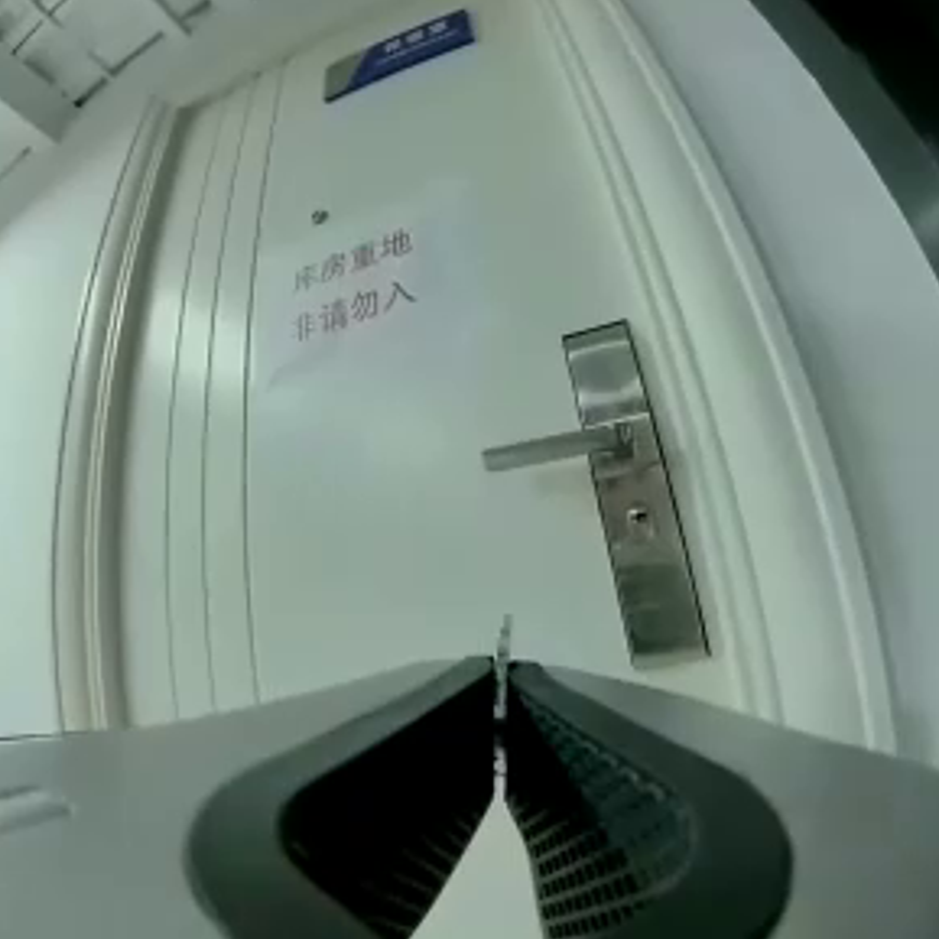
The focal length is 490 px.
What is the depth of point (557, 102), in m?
0.610
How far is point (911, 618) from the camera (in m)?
0.330
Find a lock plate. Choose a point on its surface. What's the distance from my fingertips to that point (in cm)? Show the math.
Where the fingertips would meet: pixel (495, 653), depth ≈ 10.7 cm
Lock plate: pixel (635, 498), depth ≈ 44.5 cm
Forward = object depth − fingertip depth = 44.5 − 10.7 = 33.8 cm
Right of the fingertips ≈ 10.9 cm
Down from the fingertips ≈ 1.8 cm
Distance = √(forward² + right² + down²) = √(33.8² + 10.9² + 1.8²) = 35.6 cm
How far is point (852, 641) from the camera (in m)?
0.329
